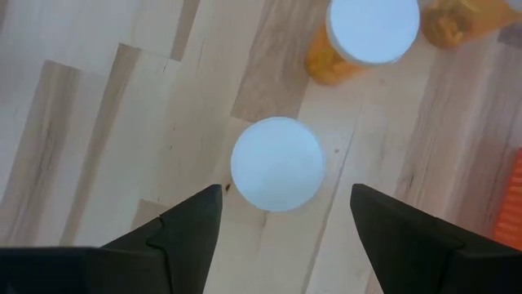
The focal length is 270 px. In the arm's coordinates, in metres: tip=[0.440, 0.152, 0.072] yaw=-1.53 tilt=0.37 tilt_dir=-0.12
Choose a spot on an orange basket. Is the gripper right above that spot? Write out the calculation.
Orange basket: at (508, 229)
Spot straight below the gripper: (282, 188)
Error right in the picture ≈ 0.172 m
Error up in the picture ≈ -0.039 m
Picture right, in the arm's axes = (cos(yaw), sin(yaw)) = (cos(-1.53), sin(-1.53)) = (0.041, -0.999)
Picture up, in the arm's axes = (-sin(yaw), cos(yaw)) = (0.999, 0.041)
Move = error right * picture right + error up * picture up = 0.172 * (0.041, -0.999) + (-0.039) * (0.999, 0.041) = (-0.032, -0.173) m
New position = tip + move = (0.440, 0.152) + (-0.032, -0.173) = (0.408, -0.021) m
Length of the move = sqrt((-0.032)^2 + (-0.173)^2) = 0.176 m
Lined up (within 0.02 m)? 0.176 >= 0.02, so no
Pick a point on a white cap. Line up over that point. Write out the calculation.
White cap: at (278, 158)
Spot straight below the gripper: (282, 188)
Error right in the picture ≈ -0.002 m
Error up in the picture ≈ 0.013 m
Picture right, in the arm's axes = (cos(yaw), sin(yaw)) = (cos(-1.53), sin(-1.53)) = (0.041, -0.999)
Picture up, in the arm's axes = (-sin(yaw), cos(yaw)) = (0.999, 0.041)
Move = error right * picture right + error up * picture up = -0.002 * (0.041, -0.999) + 0.013 * (0.999, 0.041) = (0.013, 0.003) m
New position = tip + move = (0.440, 0.152) + (0.013, 0.003) = (0.453, 0.155) m
Length of the move = sqrt(0.013^2 + 0.003^2) = 0.013 m
Lined up already (within 0.02 m)? 0.013 < 0.02, so yes
